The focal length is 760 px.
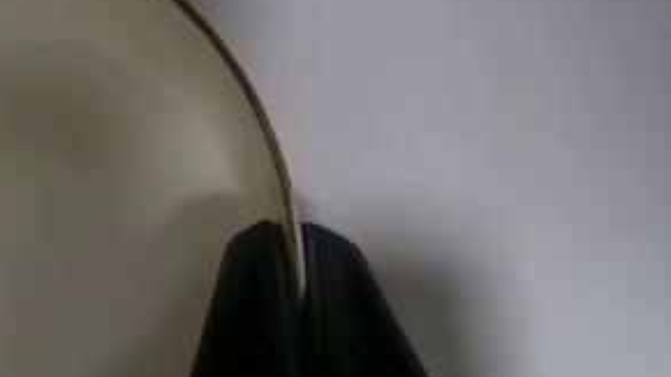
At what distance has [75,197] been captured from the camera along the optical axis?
0.17m

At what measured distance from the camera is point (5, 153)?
0.567 feet

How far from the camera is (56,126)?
0.17 m

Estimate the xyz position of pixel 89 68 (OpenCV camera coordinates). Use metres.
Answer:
(-0.055, -0.027, 0.167)

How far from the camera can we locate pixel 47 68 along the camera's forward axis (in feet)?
0.56

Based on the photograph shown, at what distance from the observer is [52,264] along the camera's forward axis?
0.17 metres

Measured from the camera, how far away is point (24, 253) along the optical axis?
16.8 cm

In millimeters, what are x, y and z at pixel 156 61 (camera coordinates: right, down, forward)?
(-38, -26, 159)

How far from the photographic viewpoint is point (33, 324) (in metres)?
0.16

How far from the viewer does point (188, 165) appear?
16.3 cm

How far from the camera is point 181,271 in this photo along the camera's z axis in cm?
16.2

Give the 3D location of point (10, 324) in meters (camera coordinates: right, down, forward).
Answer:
(-0.074, 0.031, 0.164)
